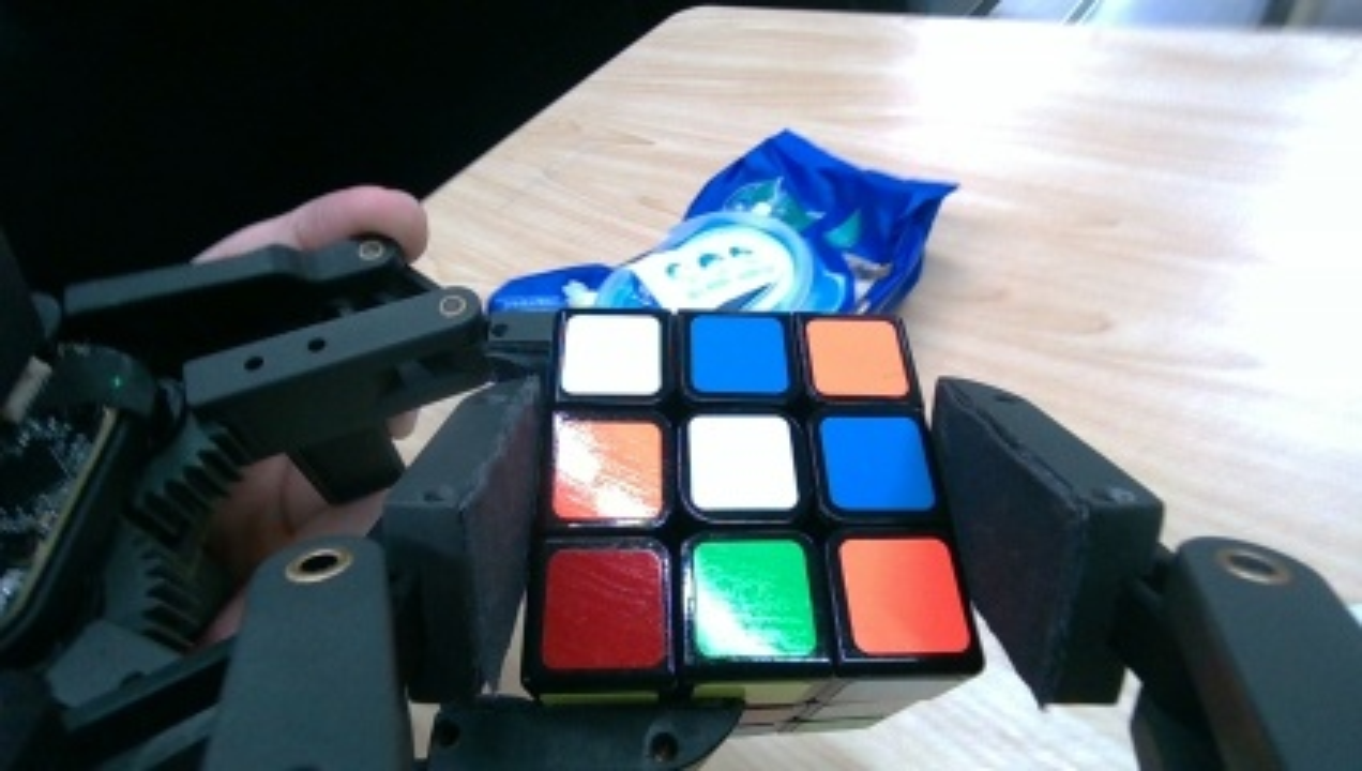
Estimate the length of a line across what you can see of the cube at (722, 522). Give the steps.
Real size ≈ 5.3 cm
Edge pixels: (540, 519), (952, 527)
Size in the image = √((952 - 540)² + (527 - 519)²) = 412 px
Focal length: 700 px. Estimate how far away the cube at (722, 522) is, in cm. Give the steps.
Distance = focal length · real size / size in the image = 700 · 5.3 / 412 = 9.0 cm
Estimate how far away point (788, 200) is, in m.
0.338
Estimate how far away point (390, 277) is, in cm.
13.3
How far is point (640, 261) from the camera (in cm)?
29.0
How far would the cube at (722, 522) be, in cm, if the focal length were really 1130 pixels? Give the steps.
Distance = focal length · real size / size in the image = 1130 · 5.3 / 412 = 14.5 cm
